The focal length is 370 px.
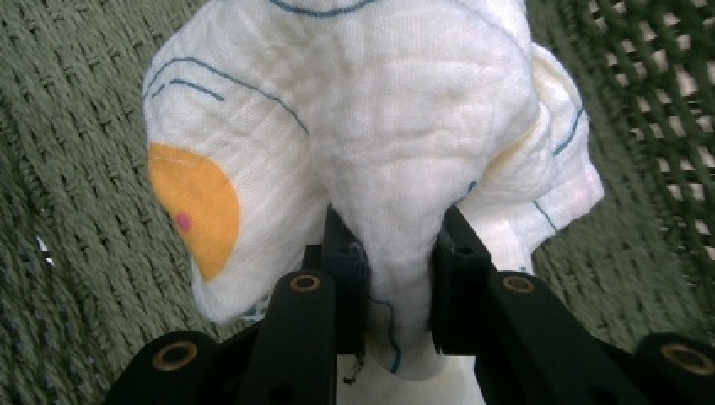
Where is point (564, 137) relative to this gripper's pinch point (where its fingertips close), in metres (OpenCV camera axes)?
(0.057, -0.028, 0.004)

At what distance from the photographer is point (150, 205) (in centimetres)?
16.9

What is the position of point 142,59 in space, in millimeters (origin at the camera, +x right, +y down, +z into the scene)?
(-101, -67, 170)

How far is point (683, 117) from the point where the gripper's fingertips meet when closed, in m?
0.118

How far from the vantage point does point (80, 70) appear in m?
0.170

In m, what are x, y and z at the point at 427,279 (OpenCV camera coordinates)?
(0.016, 0.018, 0.085)

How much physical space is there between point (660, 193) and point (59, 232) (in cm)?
27.2

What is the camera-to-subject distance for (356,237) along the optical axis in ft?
0.276

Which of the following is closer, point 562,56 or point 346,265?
point 346,265

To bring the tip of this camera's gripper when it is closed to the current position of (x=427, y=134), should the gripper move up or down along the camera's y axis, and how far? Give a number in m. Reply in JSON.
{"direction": "up", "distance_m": 0.022}

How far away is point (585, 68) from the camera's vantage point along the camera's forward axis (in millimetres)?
161

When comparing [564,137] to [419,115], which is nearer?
[419,115]

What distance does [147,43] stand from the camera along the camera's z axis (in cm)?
16.9

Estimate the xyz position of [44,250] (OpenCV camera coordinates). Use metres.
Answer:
(-0.141, 0.022, 0.164)

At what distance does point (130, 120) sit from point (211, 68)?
0.363ft

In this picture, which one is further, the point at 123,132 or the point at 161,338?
the point at 123,132

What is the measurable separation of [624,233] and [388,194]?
0.142 meters

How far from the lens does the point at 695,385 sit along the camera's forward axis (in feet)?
0.167

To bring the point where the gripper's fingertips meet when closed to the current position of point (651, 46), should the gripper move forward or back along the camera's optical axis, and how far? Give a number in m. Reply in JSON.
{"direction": "forward", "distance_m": 0.019}

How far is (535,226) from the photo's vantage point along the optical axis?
0.403 ft

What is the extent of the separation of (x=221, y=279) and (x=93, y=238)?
4.36 inches

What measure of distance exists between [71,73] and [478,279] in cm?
20.1

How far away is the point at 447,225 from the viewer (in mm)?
85

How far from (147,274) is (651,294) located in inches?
9.11

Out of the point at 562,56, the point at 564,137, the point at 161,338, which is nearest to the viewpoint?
the point at 161,338

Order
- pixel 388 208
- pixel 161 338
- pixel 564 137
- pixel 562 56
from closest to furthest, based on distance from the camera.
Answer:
1. pixel 161 338
2. pixel 388 208
3. pixel 564 137
4. pixel 562 56

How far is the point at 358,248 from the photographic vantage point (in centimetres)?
8.0
